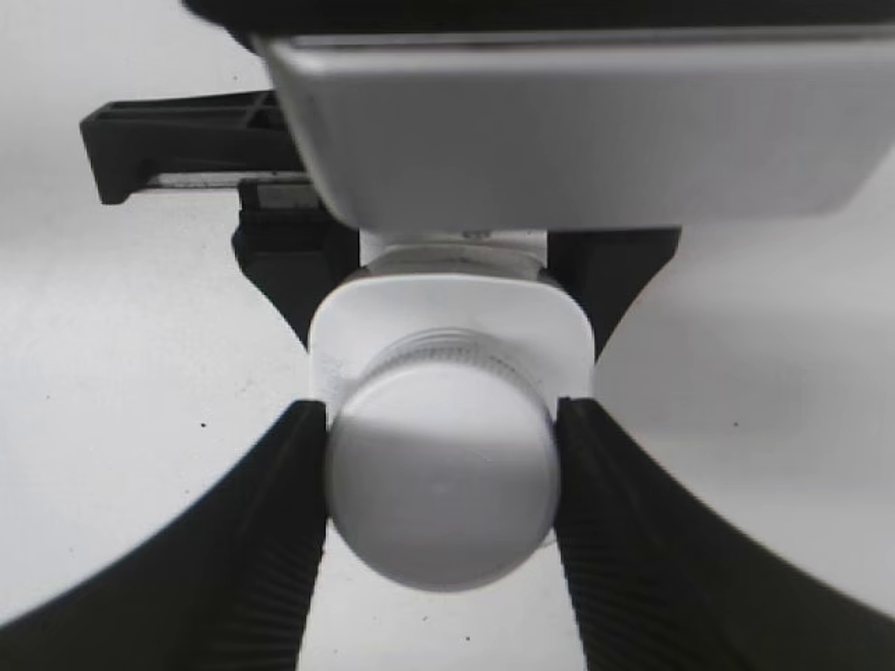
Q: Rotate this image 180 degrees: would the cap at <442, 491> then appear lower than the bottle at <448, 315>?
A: no
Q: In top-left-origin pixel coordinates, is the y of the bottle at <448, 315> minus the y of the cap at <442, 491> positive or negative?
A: negative
